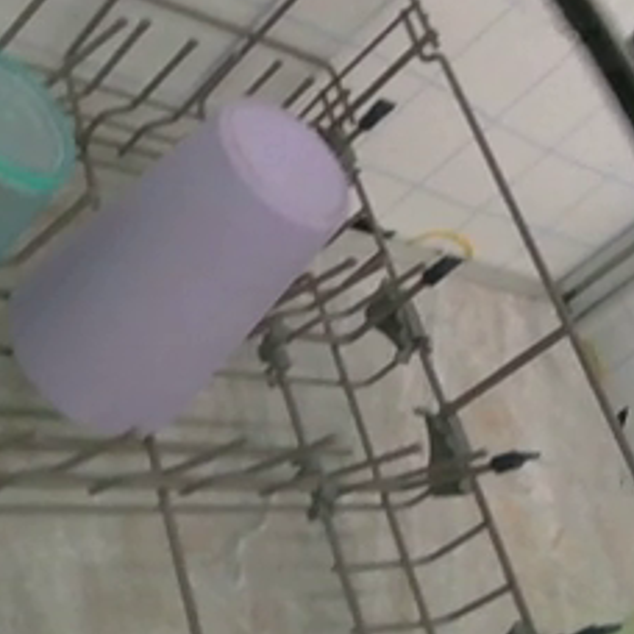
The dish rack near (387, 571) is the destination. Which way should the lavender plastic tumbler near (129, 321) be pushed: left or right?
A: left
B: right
B

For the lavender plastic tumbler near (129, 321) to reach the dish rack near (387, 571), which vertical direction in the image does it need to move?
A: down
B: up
A

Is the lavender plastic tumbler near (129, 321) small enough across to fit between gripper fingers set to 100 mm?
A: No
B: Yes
B

